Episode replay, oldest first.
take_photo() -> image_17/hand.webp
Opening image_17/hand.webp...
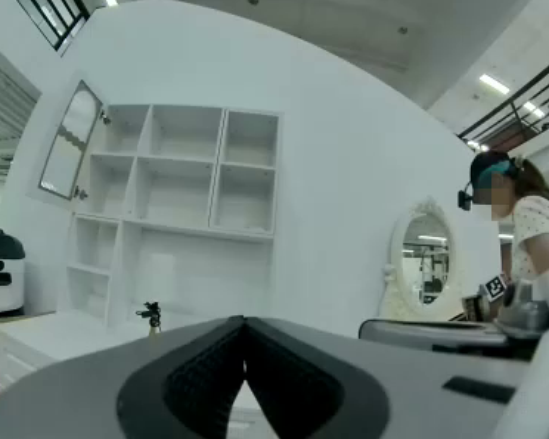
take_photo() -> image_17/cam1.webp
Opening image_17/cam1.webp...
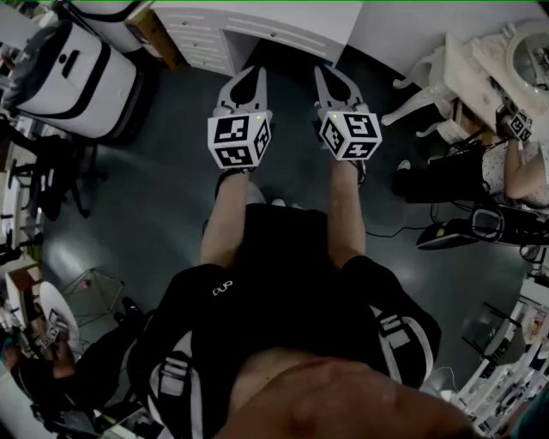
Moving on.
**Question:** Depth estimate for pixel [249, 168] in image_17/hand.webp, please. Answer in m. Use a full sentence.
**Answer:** The camera is separated from pixel [249, 168] in image_17/hand.webp by 1.04 metres.

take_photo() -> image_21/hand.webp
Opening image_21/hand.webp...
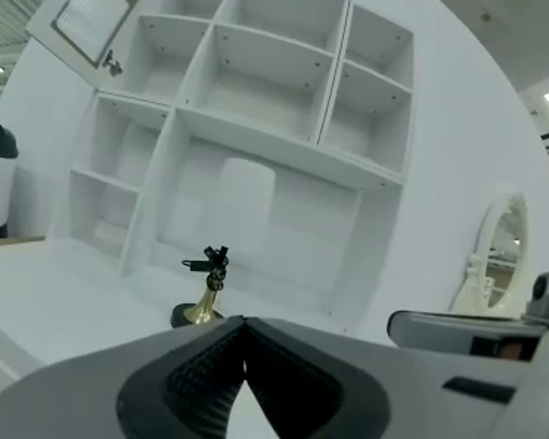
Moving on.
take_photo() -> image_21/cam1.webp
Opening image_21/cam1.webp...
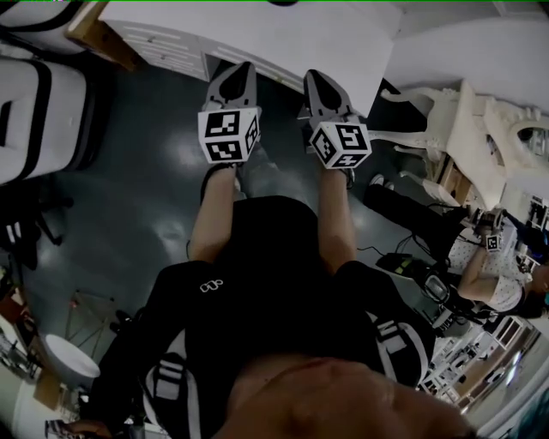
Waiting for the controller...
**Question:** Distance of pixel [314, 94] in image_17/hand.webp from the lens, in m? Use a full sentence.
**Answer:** In camera coordinates, pixel [314, 94] in image_17/hand.webp has a depth of 1.45 metres.

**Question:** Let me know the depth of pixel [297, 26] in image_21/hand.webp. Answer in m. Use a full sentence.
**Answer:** The estimated depth of pixel [297, 26] in image_21/hand.webp from the camera is 0.79 metres.

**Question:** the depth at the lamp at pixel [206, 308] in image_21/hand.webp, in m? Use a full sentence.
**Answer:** The lamp at pixel [206, 308] in image_21/hand.webp has a depth from the camera of 0.47 metres.

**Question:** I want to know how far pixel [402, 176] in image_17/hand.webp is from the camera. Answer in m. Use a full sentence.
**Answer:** The z-distance from the camera to pixel [402, 176] in image_17/hand.webp is 1.42 metres.

